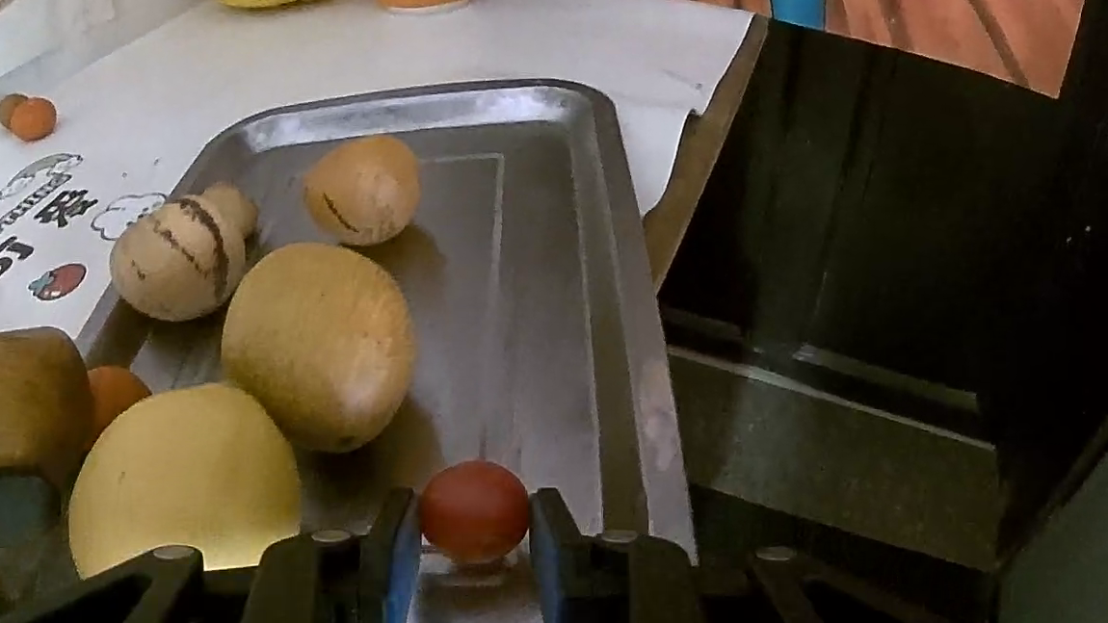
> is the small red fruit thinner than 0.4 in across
nope
